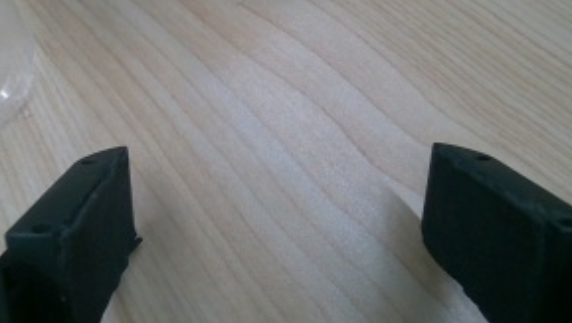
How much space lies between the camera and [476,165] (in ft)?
0.262

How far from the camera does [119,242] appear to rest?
0.079m

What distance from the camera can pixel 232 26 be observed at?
0.443ft

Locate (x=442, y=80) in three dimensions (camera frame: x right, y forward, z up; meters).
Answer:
(0.046, 0.131, 0.024)

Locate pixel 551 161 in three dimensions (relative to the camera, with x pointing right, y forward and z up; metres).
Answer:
(0.070, 0.121, 0.000)

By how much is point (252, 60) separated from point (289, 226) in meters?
0.053

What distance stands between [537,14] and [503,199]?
4.13 inches

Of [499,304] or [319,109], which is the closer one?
[499,304]

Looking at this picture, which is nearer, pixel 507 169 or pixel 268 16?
pixel 507 169

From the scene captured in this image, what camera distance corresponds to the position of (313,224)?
0.353 feet

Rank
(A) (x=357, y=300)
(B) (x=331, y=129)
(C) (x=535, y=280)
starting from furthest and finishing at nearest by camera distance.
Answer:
(B) (x=331, y=129), (A) (x=357, y=300), (C) (x=535, y=280)

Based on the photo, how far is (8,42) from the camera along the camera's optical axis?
12.5cm

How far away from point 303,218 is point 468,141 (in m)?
0.051

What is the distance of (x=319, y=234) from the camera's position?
0.106m

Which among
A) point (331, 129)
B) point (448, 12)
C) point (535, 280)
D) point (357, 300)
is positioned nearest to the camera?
point (535, 280)

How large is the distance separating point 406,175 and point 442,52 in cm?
4.5

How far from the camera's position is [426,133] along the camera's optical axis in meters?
0.122

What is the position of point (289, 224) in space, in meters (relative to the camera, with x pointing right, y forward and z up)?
(0.001, 0.107, -0.015)

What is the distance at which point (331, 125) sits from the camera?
12.1cm

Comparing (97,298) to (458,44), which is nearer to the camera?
(97,298)

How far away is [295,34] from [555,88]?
77mm

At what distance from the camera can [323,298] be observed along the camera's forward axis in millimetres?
100

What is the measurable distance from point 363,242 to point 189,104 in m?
0.060
